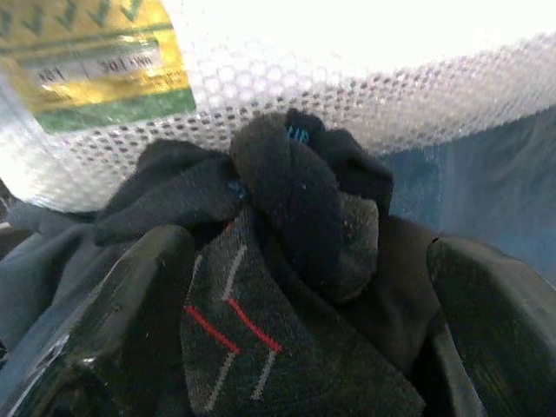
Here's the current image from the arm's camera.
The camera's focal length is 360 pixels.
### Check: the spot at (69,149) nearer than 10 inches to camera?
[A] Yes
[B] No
[A] Yes

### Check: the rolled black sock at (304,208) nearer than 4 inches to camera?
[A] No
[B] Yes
[A] No

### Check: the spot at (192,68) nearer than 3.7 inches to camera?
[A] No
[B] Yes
[A] No

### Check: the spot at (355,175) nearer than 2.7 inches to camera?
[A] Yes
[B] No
[B] No

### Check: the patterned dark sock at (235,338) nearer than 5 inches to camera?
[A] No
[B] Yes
[B] Yes

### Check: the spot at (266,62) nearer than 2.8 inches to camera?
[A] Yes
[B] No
[B] No

